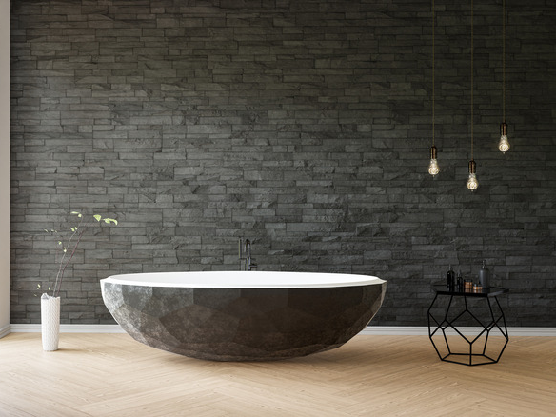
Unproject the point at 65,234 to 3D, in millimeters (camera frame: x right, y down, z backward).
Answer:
(-1880, 232, -5422)

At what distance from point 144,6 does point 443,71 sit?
2.70 meters

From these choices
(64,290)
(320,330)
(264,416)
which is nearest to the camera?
(264,416)

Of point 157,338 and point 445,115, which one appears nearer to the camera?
point 157,338

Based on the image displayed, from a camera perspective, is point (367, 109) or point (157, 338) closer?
point (157, 338)

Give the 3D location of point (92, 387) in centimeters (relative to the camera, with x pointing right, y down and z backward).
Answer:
(-111, 108, -370)

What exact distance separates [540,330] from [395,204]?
1.64 metres

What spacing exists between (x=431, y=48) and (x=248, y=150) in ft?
6.05

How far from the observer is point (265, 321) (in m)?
4.03

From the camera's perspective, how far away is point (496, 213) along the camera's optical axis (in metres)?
5.55

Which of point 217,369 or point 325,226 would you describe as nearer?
point 217,369

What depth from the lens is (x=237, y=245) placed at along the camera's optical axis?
5.47 meters

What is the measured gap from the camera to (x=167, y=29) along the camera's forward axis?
549 cm

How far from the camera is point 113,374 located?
402cm

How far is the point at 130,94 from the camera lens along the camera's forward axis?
5.47 m

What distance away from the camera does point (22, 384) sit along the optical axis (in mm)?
3755

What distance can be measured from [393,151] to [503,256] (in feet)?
4.30

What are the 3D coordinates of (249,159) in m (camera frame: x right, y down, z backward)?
(-0.25, -0.43, -5.49)

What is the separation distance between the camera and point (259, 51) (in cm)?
551

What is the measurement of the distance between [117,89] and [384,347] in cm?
316

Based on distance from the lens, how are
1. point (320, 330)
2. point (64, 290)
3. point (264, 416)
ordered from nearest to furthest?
1. point (264, 416)
2. point (320, 330)
3. point (64, 290)

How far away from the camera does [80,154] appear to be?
17.9ft

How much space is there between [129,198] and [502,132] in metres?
3.11
